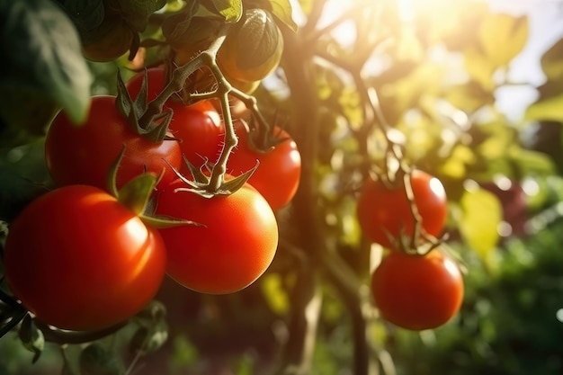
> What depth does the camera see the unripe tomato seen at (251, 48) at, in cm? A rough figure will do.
The unripe tomato seen at (251, 48) sits about 47 centimetres away.
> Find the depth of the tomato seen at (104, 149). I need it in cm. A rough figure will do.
Close to 44 centimetres.
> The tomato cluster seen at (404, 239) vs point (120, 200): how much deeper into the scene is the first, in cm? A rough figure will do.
It's 20 centimetres farther away.
